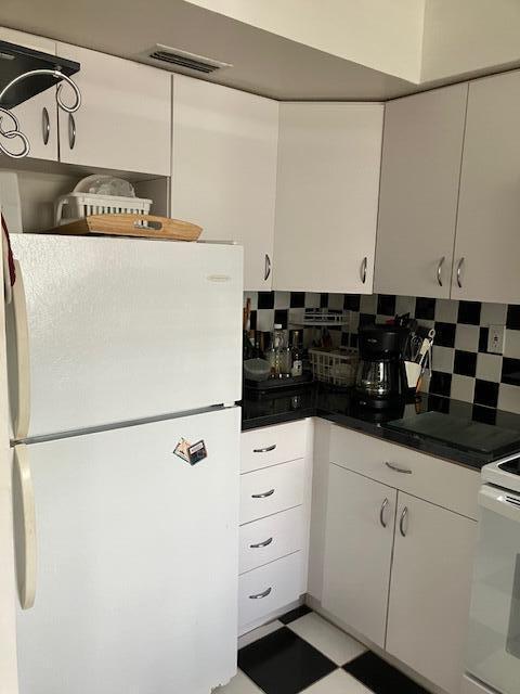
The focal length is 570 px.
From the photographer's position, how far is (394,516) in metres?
1.95

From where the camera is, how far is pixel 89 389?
1.41 metres

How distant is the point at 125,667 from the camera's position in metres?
1.58

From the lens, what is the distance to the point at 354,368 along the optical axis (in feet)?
8.24

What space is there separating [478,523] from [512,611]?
0.25 meters

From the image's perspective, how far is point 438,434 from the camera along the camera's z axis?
193 centimetres

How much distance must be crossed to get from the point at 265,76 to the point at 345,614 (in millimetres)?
1977

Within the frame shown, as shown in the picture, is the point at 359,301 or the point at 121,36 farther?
the point at 359,301

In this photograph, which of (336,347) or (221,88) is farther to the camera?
(336,347)

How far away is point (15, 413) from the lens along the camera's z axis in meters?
1.24

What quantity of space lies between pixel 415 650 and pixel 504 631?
1.26 feet

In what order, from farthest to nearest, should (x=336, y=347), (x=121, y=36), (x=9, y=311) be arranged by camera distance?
1. (x=336, y=347)
2. (x=121, y=36)
3. (x=9, y=311)

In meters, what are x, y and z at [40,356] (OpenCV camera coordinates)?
(-0.51, 0.02, 1.33)

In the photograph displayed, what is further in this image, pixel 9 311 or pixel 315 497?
pixel 315 497

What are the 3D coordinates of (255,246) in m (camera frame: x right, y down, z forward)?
(-0.02, -0.39, 2.25)

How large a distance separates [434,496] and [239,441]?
25.5 inches

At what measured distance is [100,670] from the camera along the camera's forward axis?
5.02 feet

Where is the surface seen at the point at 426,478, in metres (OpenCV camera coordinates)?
(0.54, 0.43, 1.85)

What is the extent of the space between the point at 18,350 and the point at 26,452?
0.22 meters

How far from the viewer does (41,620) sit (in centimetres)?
140

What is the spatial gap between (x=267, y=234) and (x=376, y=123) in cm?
61

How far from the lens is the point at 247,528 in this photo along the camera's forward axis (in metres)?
2.06

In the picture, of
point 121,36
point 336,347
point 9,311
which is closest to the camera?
point 9,311
